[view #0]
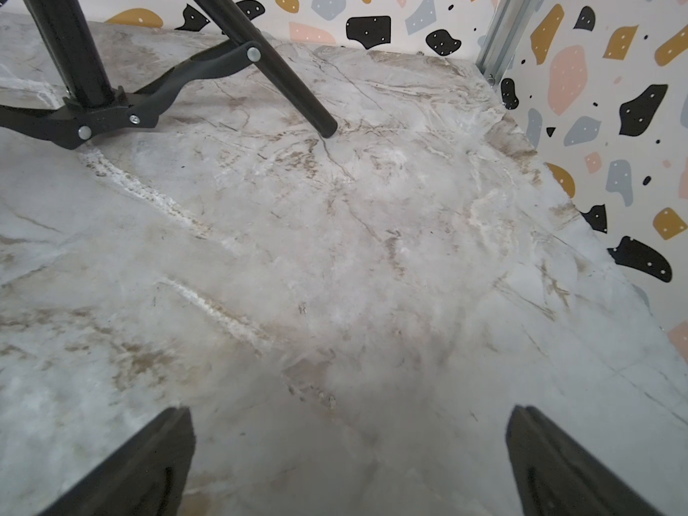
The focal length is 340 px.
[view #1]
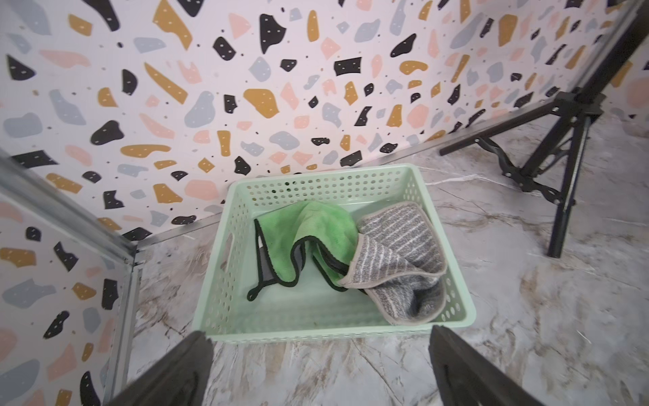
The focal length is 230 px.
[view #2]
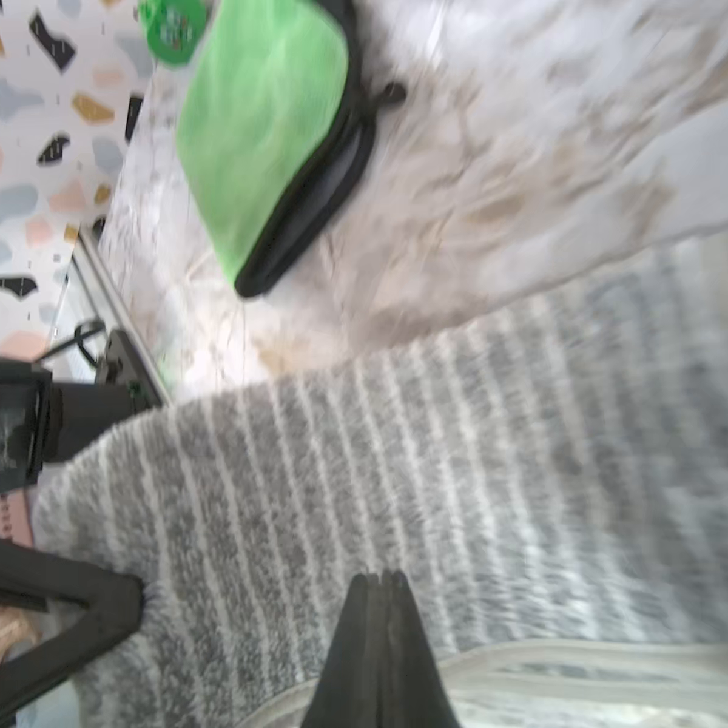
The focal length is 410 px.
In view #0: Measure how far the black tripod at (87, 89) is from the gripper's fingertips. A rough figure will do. 0.23 m.
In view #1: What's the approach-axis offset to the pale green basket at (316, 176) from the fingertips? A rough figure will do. 0.32 m.
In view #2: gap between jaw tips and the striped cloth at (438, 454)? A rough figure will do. 0.07 m.
